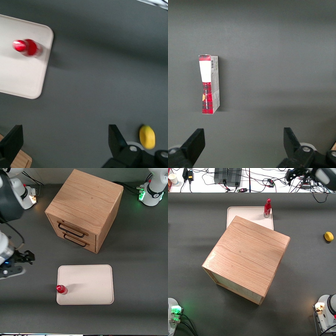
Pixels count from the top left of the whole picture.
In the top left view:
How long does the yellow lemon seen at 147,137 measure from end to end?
In the real world, the longest dimension of the yellow lemon seen at 147,137 is about 86 mm.
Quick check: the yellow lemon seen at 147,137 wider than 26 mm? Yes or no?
Yes.
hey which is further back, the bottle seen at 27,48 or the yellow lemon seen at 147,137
Of the bottle seen at 27,48 and the yellow lemon seen at 147,137, the one farther from the camera is the yellow lemon.
